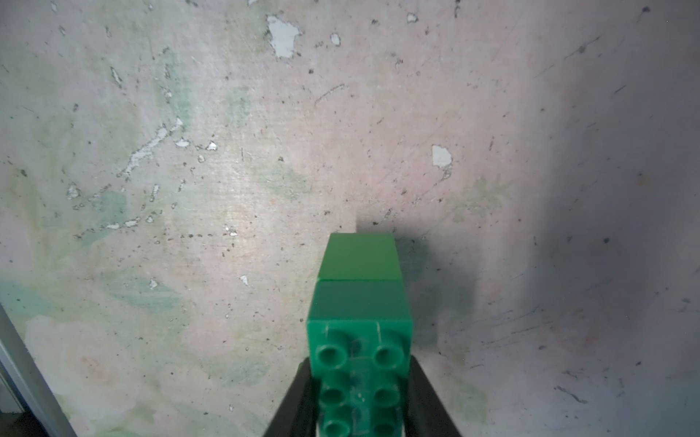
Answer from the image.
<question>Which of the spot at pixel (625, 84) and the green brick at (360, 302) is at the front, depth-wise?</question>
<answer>green brick at (360, 302)</answer>
